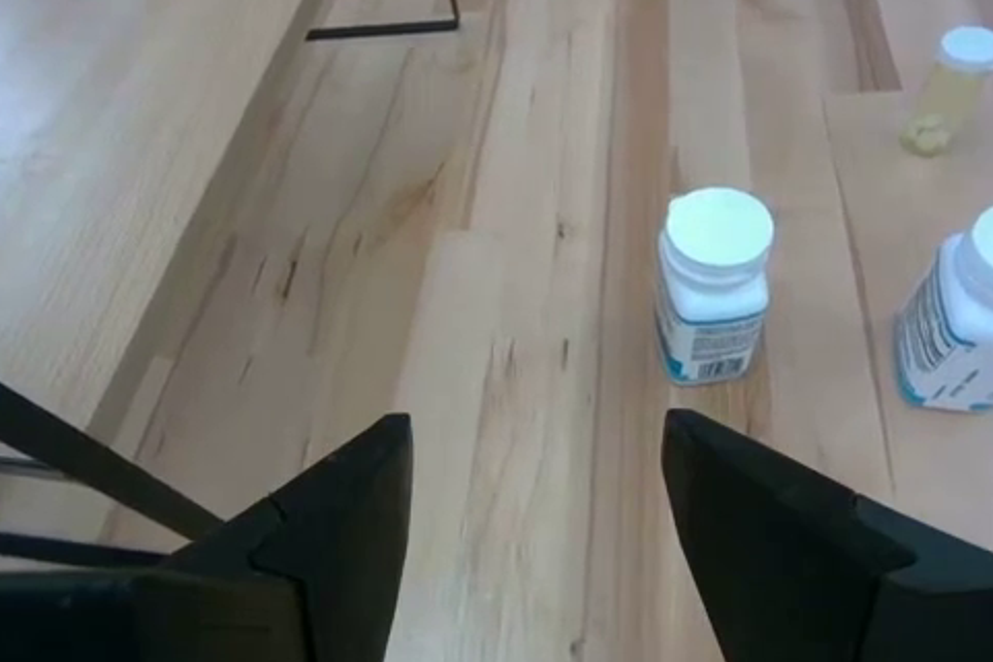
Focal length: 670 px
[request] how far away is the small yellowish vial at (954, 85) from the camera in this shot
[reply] Its depth is about 32 cm.
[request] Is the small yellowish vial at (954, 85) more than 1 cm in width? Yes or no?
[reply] yes
